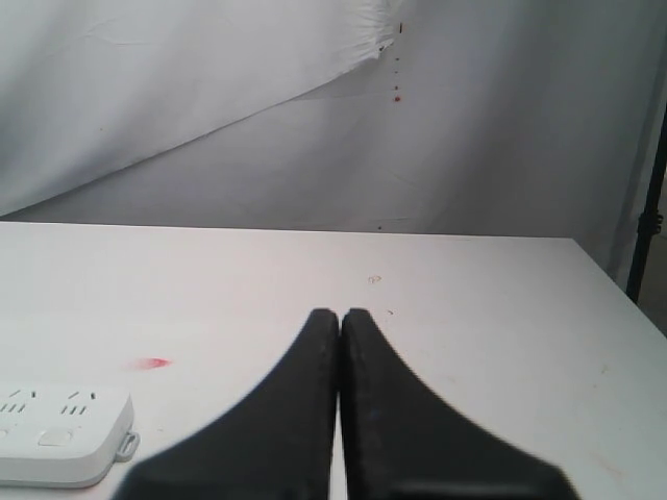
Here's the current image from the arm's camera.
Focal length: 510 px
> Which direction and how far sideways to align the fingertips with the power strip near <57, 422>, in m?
0.182 m left
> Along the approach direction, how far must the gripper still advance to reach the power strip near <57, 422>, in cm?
17.9 cm
